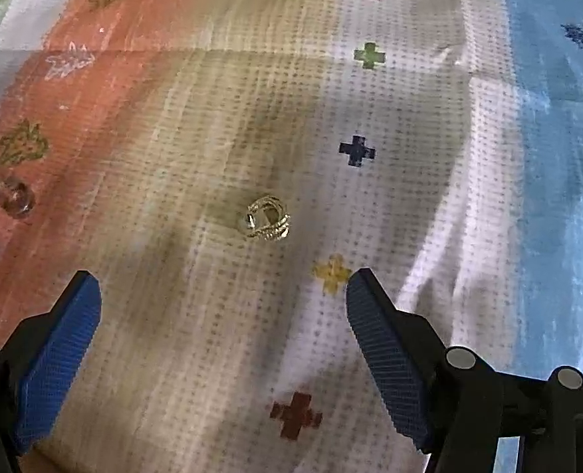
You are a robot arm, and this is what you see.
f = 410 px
Find the distance between point column 179, row 342 and the camera. Give it in centimeters.
16.2 cm
Find the distance between point column 313, row 349 and the camera. Give it in centimeters.
15.8 cm
Find the distance between point column 121, row 337 and the camera. Give it in centimeters.
16.3 cm
Find the distance between point column 524, row 183 and the camera. Give it in centimeters.
17.0 cm
